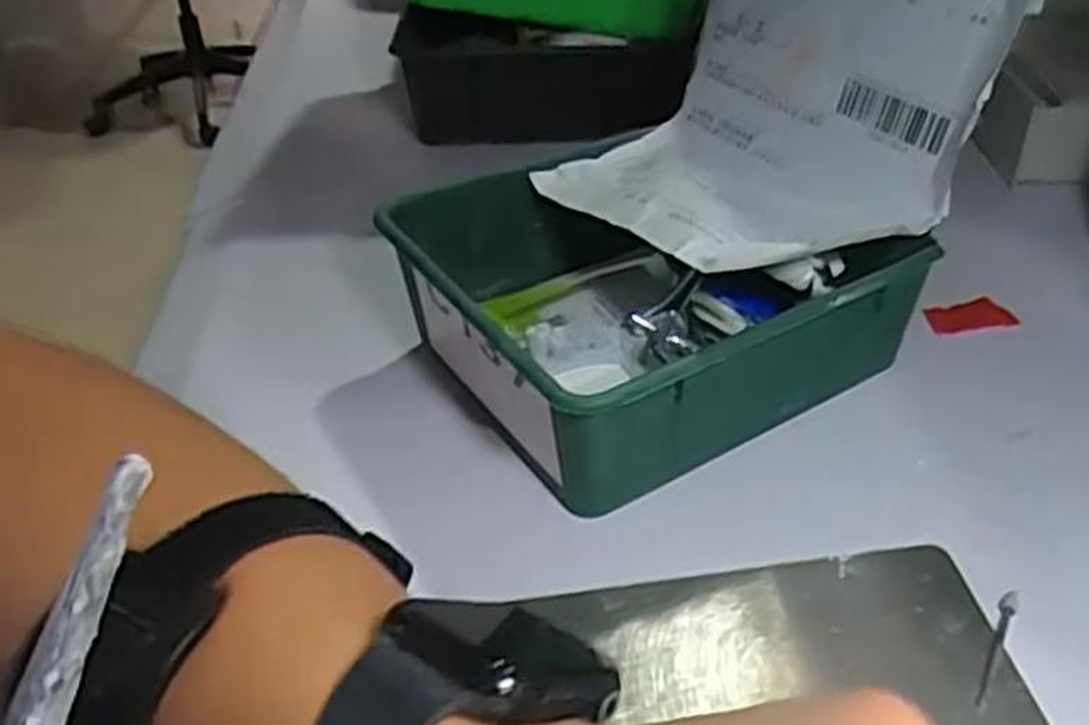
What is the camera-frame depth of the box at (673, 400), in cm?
38.7
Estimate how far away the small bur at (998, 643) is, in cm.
28.7
